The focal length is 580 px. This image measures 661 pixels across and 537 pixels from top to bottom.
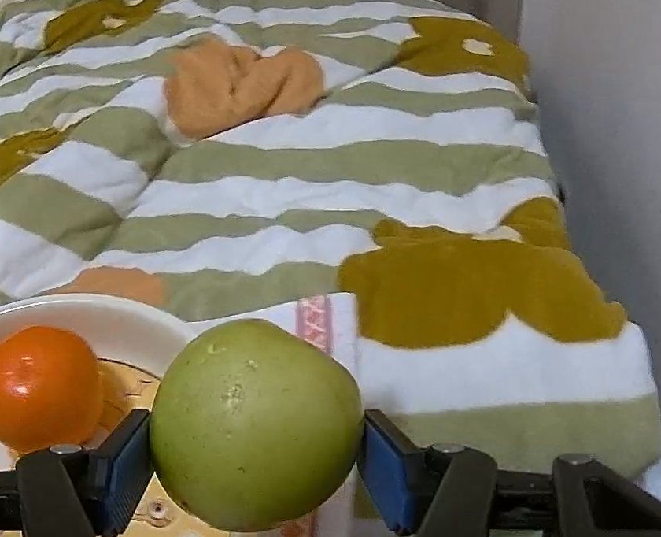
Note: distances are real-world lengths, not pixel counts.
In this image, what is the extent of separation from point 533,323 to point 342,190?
305 mm

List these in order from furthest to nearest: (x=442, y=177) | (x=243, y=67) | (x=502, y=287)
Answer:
(x=243, y=67), (x=442, y=177), (x=502, y=287)

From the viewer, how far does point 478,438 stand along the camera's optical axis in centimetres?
37.5

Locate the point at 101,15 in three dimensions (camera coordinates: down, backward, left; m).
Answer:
(-0.495, -1.001, 0.427)

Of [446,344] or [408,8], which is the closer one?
[446,344]

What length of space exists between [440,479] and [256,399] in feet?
0.135

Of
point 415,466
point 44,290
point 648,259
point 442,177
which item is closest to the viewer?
point 415,466

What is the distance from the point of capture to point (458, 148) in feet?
2.233

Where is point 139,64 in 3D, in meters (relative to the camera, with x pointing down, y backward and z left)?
(-0.320, -0.843, 0.289)

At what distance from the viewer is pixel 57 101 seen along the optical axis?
77.4 cm

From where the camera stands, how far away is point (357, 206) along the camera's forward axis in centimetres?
61.9

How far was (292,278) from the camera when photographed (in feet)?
1.597

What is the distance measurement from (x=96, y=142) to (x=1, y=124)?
23.8 centimetres

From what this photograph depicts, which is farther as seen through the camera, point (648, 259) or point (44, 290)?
point (648, 259)

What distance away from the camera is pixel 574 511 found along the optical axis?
0.075 meters

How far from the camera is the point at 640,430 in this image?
36.4 centimetres

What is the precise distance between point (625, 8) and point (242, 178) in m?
0.583

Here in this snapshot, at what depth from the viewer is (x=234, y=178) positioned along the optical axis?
0.682 meters

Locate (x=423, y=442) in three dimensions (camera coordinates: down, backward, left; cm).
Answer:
(11.6, -38.2, -6.5)

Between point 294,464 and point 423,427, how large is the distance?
285 millimetres

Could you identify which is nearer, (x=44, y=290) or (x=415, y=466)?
(x=415, y=466)

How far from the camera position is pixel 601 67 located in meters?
0.798

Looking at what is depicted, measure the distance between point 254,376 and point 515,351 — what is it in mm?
303
